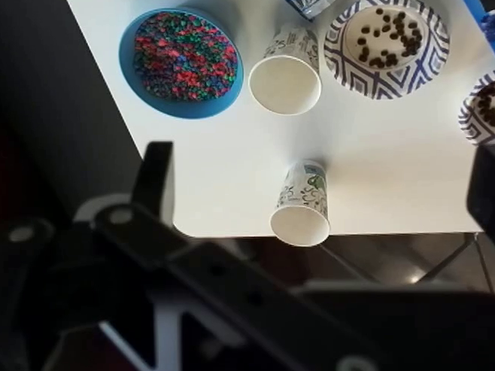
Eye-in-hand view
[INFO] the cup near x=298, y=220 physical width: 7.1 cm
[INFO] the cup near x=298, y=220 length estimate: 13.0 cm
[INFO] the patterned paper bowl near x=378, y=80 depth from viewpoint: 73.7 cm
